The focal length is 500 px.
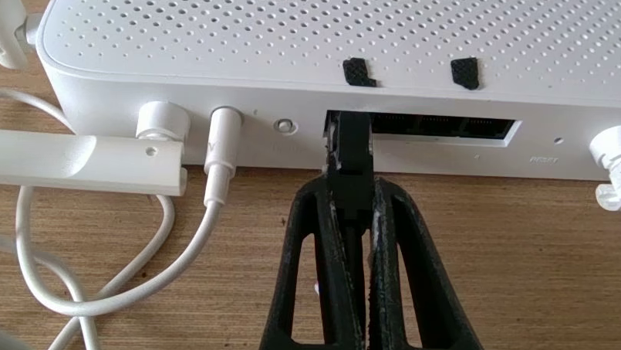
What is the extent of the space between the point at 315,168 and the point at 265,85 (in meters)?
0.035

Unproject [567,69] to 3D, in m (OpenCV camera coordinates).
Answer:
(0.072, -0.030, 0.144)

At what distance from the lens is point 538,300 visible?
14.1cm

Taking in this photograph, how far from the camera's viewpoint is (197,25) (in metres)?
0.145

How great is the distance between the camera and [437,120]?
0.151 metres

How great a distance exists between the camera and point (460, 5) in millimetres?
158

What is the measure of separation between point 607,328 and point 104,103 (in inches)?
5.99

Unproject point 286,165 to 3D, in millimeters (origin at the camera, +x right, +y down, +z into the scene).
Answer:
(-8, -3, 157)

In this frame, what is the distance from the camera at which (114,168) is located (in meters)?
0.124

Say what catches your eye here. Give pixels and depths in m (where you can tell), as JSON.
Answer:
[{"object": "router", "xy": [384, 16], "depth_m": 0.152}, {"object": "ethernet cable", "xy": [352, 151]}]

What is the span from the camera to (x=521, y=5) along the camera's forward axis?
0.160 metres

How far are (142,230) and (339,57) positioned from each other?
7.5 cm

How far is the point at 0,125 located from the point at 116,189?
68mm

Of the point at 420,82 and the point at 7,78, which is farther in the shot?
the point at 7,78

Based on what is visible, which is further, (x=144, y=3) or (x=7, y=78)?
(x=7, y=78)

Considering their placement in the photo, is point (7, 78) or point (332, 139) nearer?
point (332, 139)

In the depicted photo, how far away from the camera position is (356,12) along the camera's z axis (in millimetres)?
152

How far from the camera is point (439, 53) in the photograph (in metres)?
0.144
